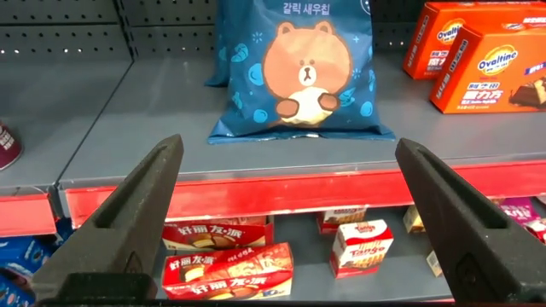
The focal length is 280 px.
viewer distance to the surface at (339, 165) - 292 millimetres.
distance camera to the surface at (444, 136) - 327 millimetres.
measured depth of the surface at (425, 85) - 420 millimetres.
the surface at (436, 48) observed depth - 401 millimetres.
the surface at (24, 112) distance to camera - 354 millimetres.
depth reading for the surface at (496, 186) - 307 millimetres.
camera depth of the surface at (308, 17) - 259 millimetres.
